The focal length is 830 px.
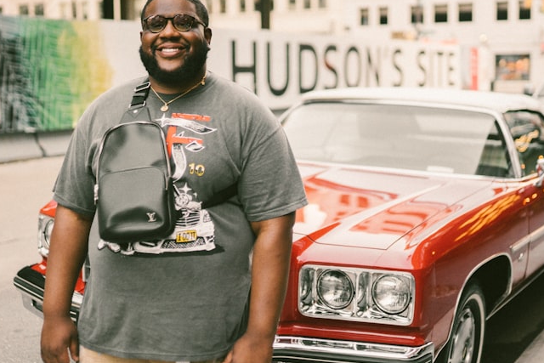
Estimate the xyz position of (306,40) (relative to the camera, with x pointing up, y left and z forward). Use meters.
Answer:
(3.34, -0.81, 19.48)

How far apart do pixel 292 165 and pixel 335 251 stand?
123 cm

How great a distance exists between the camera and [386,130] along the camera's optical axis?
5.24 m

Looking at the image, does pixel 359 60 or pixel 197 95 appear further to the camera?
pixel 359 60

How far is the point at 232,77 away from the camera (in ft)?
56.3

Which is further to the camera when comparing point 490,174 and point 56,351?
point 490,174

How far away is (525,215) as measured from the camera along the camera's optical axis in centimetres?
457

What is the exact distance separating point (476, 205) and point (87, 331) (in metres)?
2.44

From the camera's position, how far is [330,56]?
2068 cm

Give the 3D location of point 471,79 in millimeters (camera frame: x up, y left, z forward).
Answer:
(3966, -7750, 31998)

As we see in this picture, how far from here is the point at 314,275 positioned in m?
3.42

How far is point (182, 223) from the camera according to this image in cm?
217

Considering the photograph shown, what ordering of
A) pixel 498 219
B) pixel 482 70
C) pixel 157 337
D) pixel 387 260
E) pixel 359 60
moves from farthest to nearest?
pixel 482 70 → pixel 359 60 → pixel 498 219 → pixel 387 260 → pixel 157 337

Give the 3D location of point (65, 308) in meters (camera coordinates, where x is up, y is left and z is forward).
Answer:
(-0.35, 0.58, 2.33)

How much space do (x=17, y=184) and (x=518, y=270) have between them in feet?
24.7

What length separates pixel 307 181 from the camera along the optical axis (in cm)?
464

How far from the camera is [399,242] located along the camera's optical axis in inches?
138

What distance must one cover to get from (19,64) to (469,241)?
9.97m

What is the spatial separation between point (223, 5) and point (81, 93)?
62.1 m

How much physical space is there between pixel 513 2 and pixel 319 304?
68160 millimetres

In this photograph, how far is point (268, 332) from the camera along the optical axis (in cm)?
223

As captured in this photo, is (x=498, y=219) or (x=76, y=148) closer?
(x=76, y=148)

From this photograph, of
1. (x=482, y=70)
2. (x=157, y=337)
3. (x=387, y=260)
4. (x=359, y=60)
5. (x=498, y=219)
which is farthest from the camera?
(x=482, y=70)
